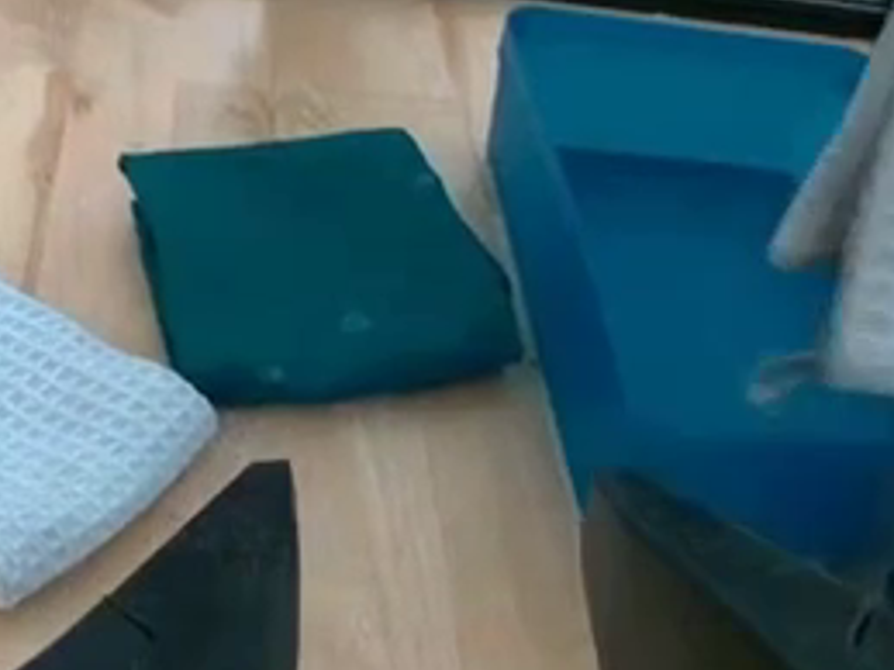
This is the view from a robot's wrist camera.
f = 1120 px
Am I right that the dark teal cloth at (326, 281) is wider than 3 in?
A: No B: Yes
B
